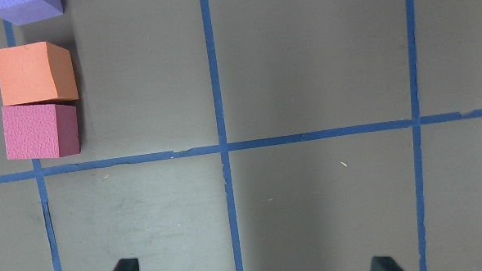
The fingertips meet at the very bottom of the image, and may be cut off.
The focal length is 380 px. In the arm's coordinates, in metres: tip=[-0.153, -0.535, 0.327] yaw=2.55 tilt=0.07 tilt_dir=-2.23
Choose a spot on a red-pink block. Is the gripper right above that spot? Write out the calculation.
Red-pink block: at (38, 132)
Going straight down, the gripper lands at: (240, 169)
Error right in the picture ~ -0.224 m
Error up in the picture ~ 0.052 m
Picture right, in the arm's axes = (cos(yaw), sin(yaw)) = (cos(2.55), sin(2.55)) = (-0.830, 0.558)
Picture up, in the arm's axes = (-sin(yaw), cos(yaw)) = (-0.558, -0.830)
Move = error right * picture right + error up * picture up = -0.224 * (-0.830, 0.558) + 0.052 * (-0.558, -0.830) = (0.157, -0.168) m
New position = tip + move = (-0.153, -0.535) + (0.157, -0.168) = (0.004, -0.703) m
Distance to move = sqrt(0.157**2 + (-0.168)**2) = 0.230 m
Lined up (within 0.02 m)? 0.230 >= 0.02, so no
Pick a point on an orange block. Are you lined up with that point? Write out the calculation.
Orange block: at (35, 71)
Going straight down, the gripper lands at: (240, 169)
Error right in the picture ~ -0.222 m
Error up in the picture ~ 0.117 m
Picture right, in the arm's axes = (cos(yaw), sin(yaw)) = (cos(2.55), sin(2.55)) = (-0.830, 0.558)
Picture up, in the arm's axes = (-sin(yaw), cos(yaw)) = (-0.558, -0.830)
Move = error right * picture right + error up * picture up = -0.222 * (-0.830, 0.558) + 0.117 * (-0.558, -0.830) = (0.119, -0.221) m
New position = tip + move = (-0.153, -0.535) + (0.119, -0.221) = (-0.034, -0.756) m
Distance to move = sqrt(0.119**2 + (-0.221)**2) = 0.251 m
Lined up (within 0.02 m)? 0.251 >= 0.02, so no
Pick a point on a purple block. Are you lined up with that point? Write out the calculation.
Purple block: at (22, 1)
Going straight down, the gripper lands at: (240, 169)
Error right in the picture ~ -0.228 m
Error up in the picture ~ 0.189 m
Picture right, in the arm's axes = (cos(yaw), sin(yaw)) = (cos(2.55), sin(2.55)) = (-0.830, 0.558)
Picture up, in the arm's axes = (-sin(yaw), cos(yaw)) = (-0.558, -0.830)
Move = error right * picture right + error up * picture up = -0.228 * (-0.830, 0.558) + 0.189 * (-0.558, -0.830) = (0.084, -0.284) m
New position = tip + move = (-0.153, -0.535) + (0.084, -0.284) = (-0.069, -0.819) m
Distance to move = sqrt(0.084**2 + (-0.284)**2) = 0.296 m
Lined up (within 0.02 m)? 0.296 >= 0.02, so no
